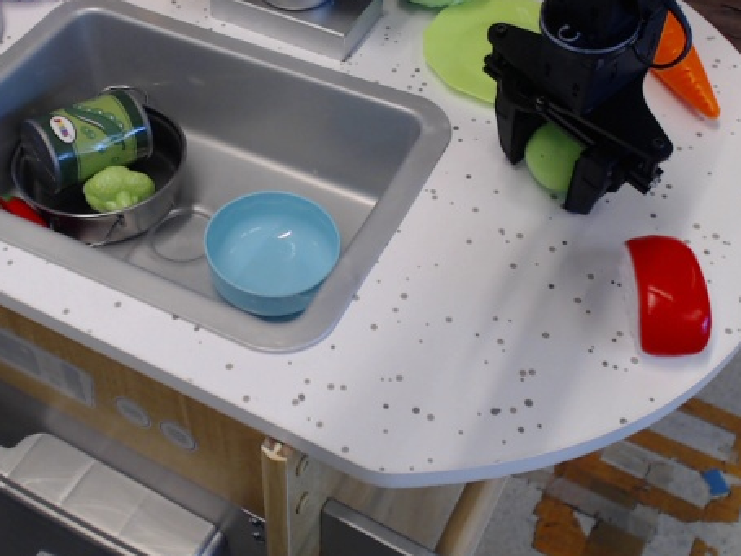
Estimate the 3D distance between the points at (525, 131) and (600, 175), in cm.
6.1
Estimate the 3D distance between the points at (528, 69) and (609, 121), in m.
0.04
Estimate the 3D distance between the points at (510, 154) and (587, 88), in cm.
8.7
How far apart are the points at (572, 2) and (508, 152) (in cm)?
12.0
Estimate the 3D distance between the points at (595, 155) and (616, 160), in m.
0.009
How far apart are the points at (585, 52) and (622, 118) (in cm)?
5.0
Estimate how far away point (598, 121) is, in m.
0.43
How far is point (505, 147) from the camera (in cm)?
49.7
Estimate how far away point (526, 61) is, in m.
0.45
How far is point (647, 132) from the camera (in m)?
0.42
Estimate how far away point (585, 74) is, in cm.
41.0
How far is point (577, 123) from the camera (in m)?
0.45
